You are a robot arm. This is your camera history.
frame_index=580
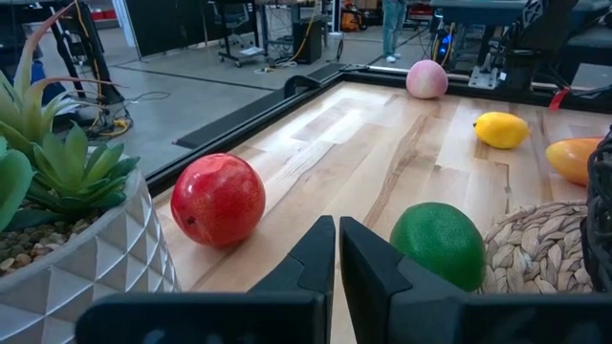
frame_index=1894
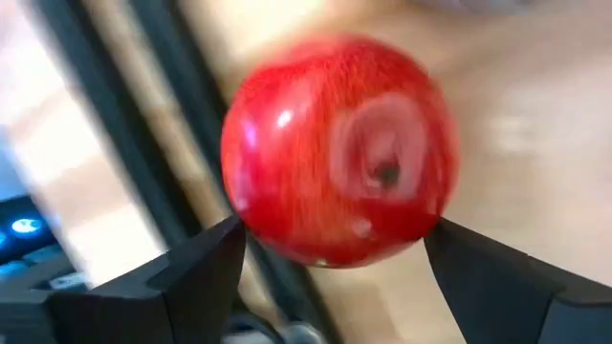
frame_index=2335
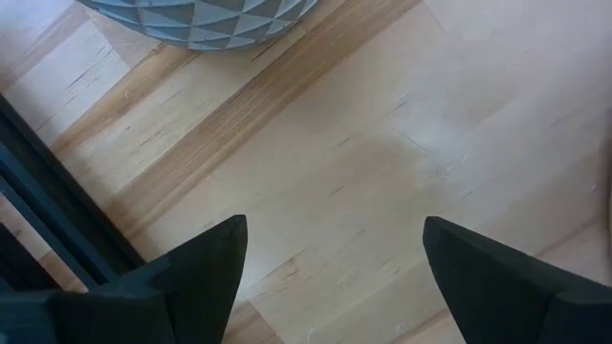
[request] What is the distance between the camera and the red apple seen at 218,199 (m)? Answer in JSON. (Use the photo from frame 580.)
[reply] {"estimate_m": 0.25}
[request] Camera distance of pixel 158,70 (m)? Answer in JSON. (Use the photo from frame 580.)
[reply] {"estimate_m": 4.51}
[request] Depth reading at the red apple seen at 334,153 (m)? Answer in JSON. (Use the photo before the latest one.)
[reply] {"estimate_m": 0.08}
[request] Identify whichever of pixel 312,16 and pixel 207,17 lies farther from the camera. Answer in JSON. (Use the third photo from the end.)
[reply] {"estimate": "pixel 207,17"}
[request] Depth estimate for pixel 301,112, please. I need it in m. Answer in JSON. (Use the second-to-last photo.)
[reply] {"estimate_m": 0.08}
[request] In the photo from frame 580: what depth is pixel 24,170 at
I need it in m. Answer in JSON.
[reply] {"estimate_m": 0.13}
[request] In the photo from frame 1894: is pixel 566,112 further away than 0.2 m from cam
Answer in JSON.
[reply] {"estimate": false}
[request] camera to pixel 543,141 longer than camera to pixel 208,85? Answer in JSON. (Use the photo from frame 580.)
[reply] {"estimate": false}
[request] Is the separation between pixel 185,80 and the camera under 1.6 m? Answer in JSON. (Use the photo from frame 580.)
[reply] {"estimate": false}
